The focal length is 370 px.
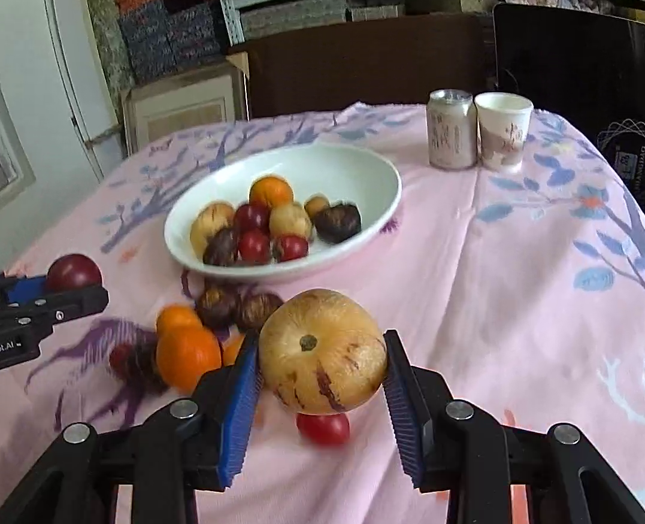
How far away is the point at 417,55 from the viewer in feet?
3.315

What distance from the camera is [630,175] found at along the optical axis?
87.6 centimetres

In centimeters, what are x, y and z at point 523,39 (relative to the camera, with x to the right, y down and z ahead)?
(57.9, -63.1, 79.9)

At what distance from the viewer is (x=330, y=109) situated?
120.0 centimetres

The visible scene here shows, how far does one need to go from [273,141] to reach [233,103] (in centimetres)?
77.3

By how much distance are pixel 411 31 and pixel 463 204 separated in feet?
2.968

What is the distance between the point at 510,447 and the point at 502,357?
0.170 m

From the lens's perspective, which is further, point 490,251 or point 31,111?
point 31,111

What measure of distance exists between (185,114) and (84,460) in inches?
58.04

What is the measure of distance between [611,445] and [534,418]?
0.057m

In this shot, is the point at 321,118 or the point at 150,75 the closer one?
the point at 321,118

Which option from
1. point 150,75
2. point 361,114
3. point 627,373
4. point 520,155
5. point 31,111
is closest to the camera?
point 627,373

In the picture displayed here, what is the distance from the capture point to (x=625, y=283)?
0.734 feet

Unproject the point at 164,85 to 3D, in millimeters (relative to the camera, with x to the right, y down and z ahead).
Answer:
(-648, -718, 1290)

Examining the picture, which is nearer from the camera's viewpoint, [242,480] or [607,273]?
[242,480]

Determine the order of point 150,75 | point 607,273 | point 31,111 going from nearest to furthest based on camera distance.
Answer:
1. point 607,273
2. point 31,111
3. point 150,75

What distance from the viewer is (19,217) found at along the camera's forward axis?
3.438ft

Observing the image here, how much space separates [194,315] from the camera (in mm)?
274

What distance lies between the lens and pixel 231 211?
378mm

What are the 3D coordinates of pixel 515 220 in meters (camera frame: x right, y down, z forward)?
(0.188, -0.039, 0.322)

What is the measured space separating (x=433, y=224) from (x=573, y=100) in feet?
3.025

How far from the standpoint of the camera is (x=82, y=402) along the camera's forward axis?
0.247 m

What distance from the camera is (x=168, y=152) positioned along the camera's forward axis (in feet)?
2.198
